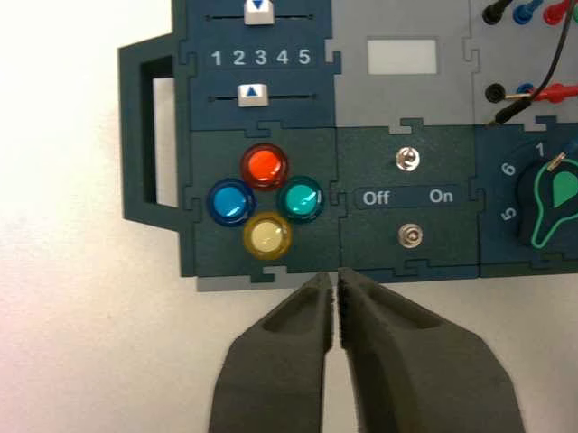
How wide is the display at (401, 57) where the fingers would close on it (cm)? about 2.5 cm
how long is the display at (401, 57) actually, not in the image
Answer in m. about 0.050 m
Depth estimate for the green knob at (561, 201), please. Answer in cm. about 26.2 cm
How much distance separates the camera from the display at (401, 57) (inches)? about 10.9 in
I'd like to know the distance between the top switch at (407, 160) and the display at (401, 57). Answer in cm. about 7.4 cm
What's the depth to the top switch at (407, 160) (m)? about 0.277 m
